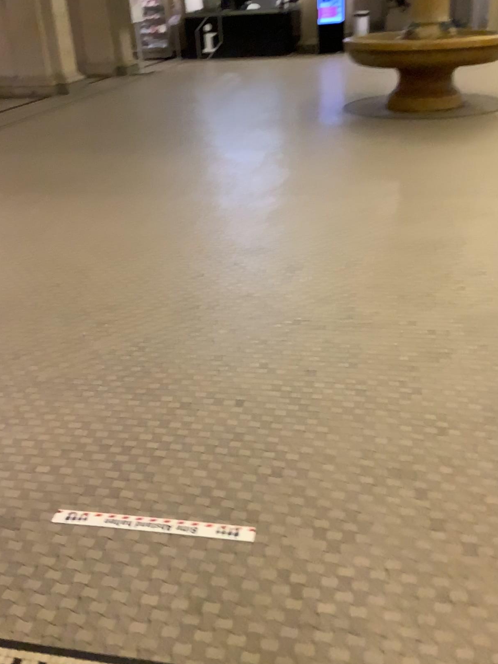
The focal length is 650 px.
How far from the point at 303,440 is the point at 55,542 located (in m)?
0.82

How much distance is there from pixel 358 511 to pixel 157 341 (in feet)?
4.25

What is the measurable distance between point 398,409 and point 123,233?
246cm

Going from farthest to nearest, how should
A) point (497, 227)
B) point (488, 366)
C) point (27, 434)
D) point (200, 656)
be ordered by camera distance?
1. point (497, 227)
2. point (488, 366)
3. point (27, 434)
4. point (200, 656)

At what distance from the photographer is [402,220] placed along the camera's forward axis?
4.07m

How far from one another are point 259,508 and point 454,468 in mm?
613

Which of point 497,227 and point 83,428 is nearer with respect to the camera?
point 83,428

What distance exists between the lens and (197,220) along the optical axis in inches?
168

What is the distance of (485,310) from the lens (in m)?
2.91

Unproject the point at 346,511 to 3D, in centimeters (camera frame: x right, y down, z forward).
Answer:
(28, 51, 187)

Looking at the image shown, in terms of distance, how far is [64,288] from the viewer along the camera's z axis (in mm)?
3429

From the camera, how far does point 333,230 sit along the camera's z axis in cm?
398

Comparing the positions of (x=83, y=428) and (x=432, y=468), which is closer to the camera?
(x=432, y=468)

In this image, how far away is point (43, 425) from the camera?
2.34 meters

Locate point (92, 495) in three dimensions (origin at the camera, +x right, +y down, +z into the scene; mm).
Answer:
(-470, 493, 1989)

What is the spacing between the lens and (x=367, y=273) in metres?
3.37

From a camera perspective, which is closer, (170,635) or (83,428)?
(170,635)

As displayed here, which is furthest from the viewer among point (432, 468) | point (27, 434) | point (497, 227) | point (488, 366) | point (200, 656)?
point (497, 227)

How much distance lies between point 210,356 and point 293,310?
0.54m

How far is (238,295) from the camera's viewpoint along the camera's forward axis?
10.6ft

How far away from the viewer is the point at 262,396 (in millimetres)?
2414

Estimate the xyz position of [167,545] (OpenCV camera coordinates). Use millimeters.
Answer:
(-223, 580, 1799)

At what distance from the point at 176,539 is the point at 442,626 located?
72 cm
